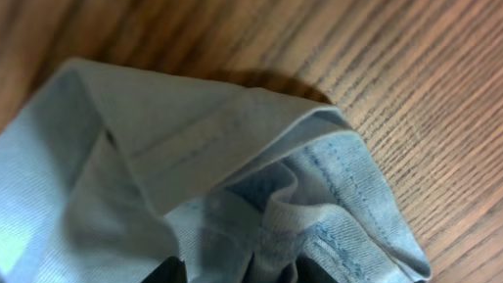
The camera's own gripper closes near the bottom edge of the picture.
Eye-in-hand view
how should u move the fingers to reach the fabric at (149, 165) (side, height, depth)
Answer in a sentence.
Reaching the fabric at (149, 165) means the fingers travel 21 millimetres to the left, 38 millimetres up and 3 millimetres back.

